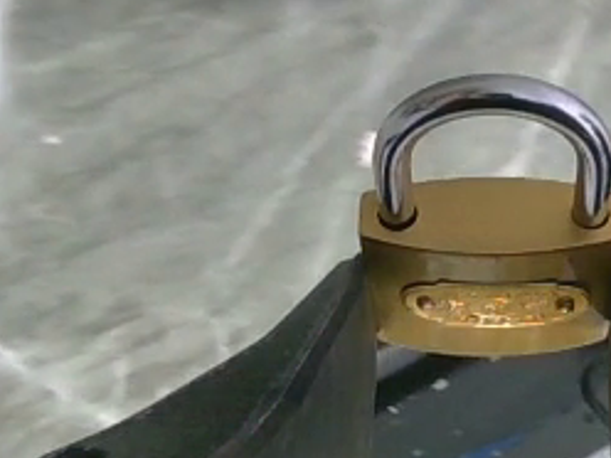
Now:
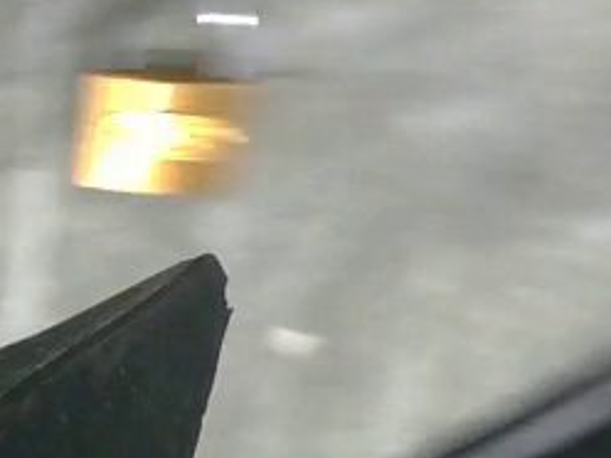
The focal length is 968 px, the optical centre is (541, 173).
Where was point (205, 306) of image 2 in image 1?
on the gripper
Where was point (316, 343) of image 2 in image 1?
hidden
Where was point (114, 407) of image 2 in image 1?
on the gripper
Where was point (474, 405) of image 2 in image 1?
hidden
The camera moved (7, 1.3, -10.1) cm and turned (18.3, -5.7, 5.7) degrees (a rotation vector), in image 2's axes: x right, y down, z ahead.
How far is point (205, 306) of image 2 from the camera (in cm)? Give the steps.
Same point in image 1: it moves with the camera, so can't triangulate
Depth ≈ 14.4 cm
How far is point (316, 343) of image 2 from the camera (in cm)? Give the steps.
Same point in image 1: hidden, so can't triangulate
Depth ≈ 31.4 cm
